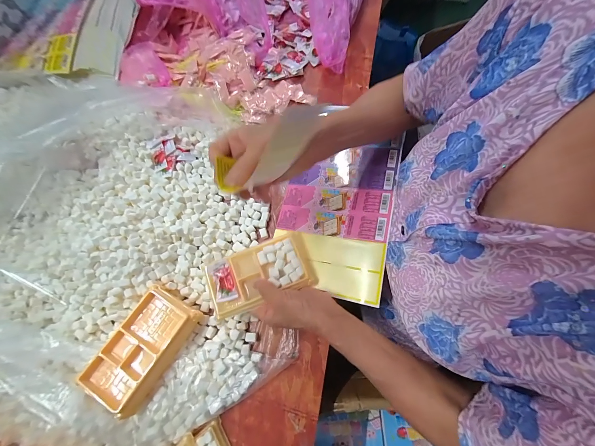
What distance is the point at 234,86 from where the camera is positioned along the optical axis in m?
0.503

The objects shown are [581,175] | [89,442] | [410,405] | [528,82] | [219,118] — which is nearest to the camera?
[581,175]

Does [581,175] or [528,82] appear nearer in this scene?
[581,175]

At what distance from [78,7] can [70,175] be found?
35.5cm

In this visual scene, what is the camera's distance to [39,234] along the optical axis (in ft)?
1.451

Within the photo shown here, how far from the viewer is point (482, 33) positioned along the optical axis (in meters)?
0.227

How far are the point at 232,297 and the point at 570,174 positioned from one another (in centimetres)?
33.6

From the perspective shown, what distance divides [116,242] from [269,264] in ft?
0.780

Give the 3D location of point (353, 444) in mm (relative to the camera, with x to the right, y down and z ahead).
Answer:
(108, 431, 486)

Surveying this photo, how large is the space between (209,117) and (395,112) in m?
0.343

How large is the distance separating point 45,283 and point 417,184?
1.865ft

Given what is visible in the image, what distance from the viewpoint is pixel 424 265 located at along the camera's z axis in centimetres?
26.5

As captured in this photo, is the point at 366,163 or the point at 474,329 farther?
the point at 366,163

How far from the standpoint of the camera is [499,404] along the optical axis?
0.723 ft

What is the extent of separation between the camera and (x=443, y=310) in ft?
0.774

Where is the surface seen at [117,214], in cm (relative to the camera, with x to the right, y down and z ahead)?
(-30.0, -1.4, 41.6)

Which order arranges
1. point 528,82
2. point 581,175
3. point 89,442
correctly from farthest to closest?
1. point 89,442
2. point 528,82
3. point 581,175

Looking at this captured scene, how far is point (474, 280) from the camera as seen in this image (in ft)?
0.678

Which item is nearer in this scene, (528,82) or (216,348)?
(528,82)

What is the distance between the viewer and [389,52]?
0.942m

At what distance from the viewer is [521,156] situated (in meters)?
0.184

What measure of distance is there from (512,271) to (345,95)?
16.59 inches

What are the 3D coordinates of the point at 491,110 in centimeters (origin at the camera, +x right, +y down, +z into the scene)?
(16.3, -9.5, 21.1)
